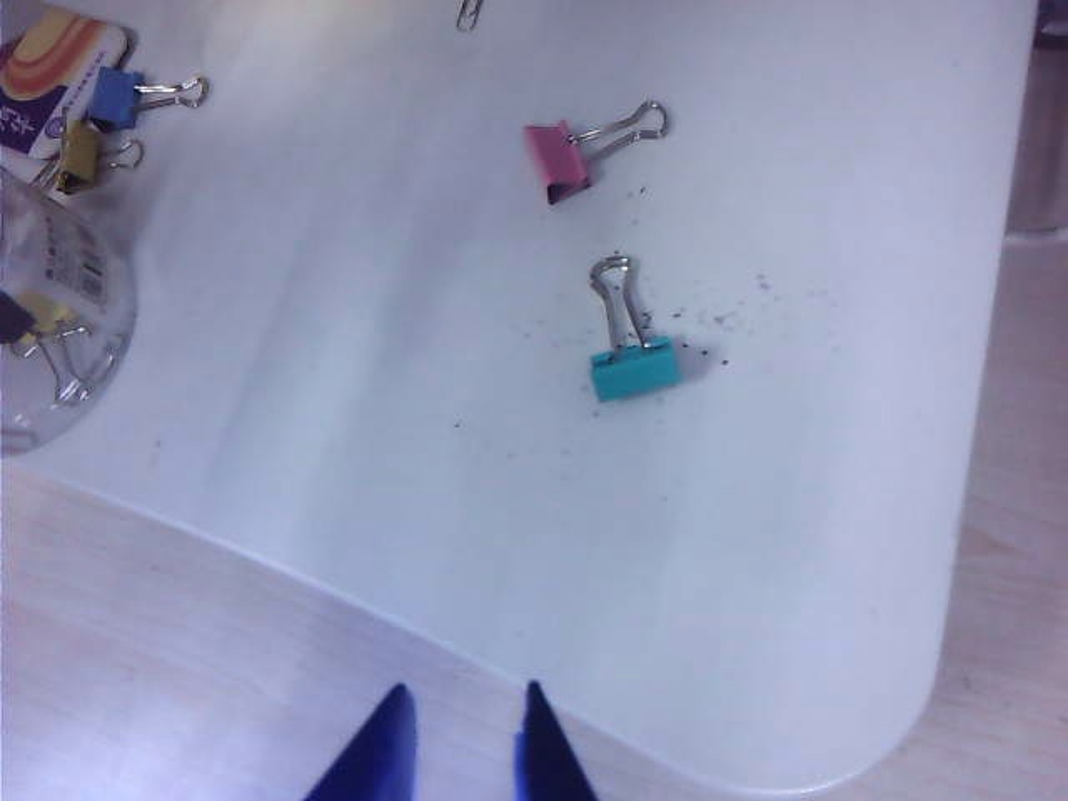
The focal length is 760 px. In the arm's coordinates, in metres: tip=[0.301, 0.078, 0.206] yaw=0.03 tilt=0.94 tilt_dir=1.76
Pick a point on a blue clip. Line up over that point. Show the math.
Blue clip: at (115, 99)
Where the gripper would land: (618, 698)
Error right in the image ≈ -0.200 m
Error up in the image ≈ 0.227 m
Image right, in the arm's axes = (cos(yaw), sin(yaw)) = (cos(0.03), sin(0.03)) = (1.000, 0.030)
Image up, in the arm's axes = (-sin(yaw), cos(yaw)) = (-0.030, 1.000)
Move = error right · image right + error up · image up = -0.200 · (1.000, 0.030) + 0.227 · (-0.030, 1.000) = (-0.207, 0.221) m
New position = tip + move = (0.301, 0.078) + (-0.207, 0.221) = (0.094, 0.299) m
Length of the move = √((-0.207)² + 0.221²) = 0.303 m
Already lined up (within 0.02 m)? 0.303 ≥ 0.02, so no
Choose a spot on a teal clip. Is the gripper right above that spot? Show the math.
Teal clip: at (634, 369)
Where the gripper would land: (618, 698)
Error right in the image ≈ 0.010 m
Error up in the image ≈ 0.091 m
Image right, in the arm's axes = (cos(yaw), sin(yaw)) = (cos(0.03), sin(0.03)) = (1.000, 0.030)
Image up, in the arm's axes = (-sin(yaw), cos(yaw)) = (-0.030, 1.000)
Move = error right · image right + error up · image up = 0.010 · (1.000, 0.030) + 0.091 · (-0.030, 1.000) = (0.007, 0.091) m
New position = tip + move = (0.301, 0.078) + (0.007, 0.091) = (0.308, 0.169) m
Length of the move = √(0.007² + 0.091²) = 0.091 m
Lined up (within 0.02 m)? 0.091 ≥ 0.02, so no
